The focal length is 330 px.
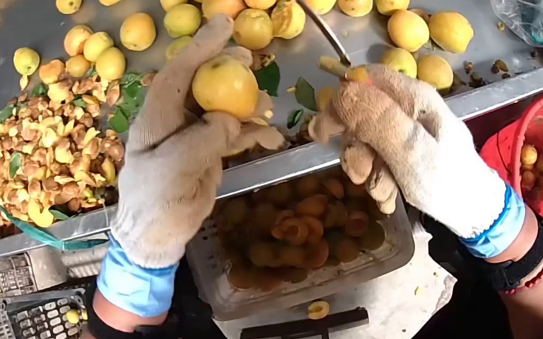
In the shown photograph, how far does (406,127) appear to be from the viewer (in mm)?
175

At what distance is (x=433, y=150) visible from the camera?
0.172m

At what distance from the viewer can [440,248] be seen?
25.6cm

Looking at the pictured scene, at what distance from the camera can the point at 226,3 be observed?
35.9 cm

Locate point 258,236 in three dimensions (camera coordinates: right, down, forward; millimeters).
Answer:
(-23, 122, 595)

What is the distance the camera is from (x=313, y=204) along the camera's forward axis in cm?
59.2

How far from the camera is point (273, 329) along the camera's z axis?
748mm

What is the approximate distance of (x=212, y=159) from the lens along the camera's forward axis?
0.208m

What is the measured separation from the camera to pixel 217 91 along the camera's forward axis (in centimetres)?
20.7

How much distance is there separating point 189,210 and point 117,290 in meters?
0.087

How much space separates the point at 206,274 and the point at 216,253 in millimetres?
78

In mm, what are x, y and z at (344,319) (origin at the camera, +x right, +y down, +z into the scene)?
(186, 365, 733)

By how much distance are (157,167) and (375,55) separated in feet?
1.056

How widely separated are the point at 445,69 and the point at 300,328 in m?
0.658

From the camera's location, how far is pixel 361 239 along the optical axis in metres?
0.581

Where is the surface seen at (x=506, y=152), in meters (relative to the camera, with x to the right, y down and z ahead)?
(0.473, -0.029, 0.532)

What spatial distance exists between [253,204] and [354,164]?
1.427 feet
